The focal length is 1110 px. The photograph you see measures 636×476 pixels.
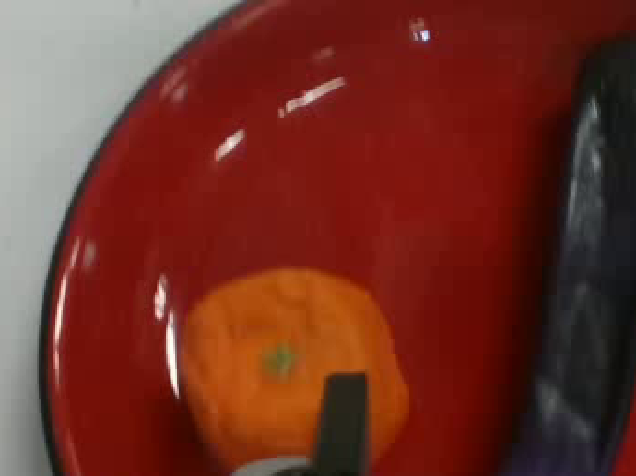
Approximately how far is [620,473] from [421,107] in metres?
0.128

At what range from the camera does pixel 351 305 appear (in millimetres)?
314

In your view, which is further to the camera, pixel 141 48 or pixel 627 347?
pixel 141 48

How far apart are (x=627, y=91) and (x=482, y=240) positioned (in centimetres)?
6.3

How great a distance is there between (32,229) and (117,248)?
0.047 metres

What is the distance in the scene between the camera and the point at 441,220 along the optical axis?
1.131 feet

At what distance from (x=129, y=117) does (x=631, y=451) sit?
175 millimetres

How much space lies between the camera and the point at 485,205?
34.4cm

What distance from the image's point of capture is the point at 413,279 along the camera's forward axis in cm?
34.1

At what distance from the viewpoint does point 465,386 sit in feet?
1.079

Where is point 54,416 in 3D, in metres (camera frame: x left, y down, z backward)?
(0.071, 0.048, -0.315)

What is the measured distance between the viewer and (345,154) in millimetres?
355

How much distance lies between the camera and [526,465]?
30.1 cm

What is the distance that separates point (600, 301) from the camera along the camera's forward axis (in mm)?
307

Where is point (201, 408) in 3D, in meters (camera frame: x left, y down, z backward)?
(0.031, 0.046, -0.308)

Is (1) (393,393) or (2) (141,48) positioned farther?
(2) (141,48)

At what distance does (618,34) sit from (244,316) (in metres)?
0.143

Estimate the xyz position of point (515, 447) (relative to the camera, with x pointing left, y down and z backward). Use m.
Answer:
(-0.054, 0.058, -0.305)

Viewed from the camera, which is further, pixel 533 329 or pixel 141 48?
pixel 141 48

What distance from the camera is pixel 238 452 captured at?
0.303 meters

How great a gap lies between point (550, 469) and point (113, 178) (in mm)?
149
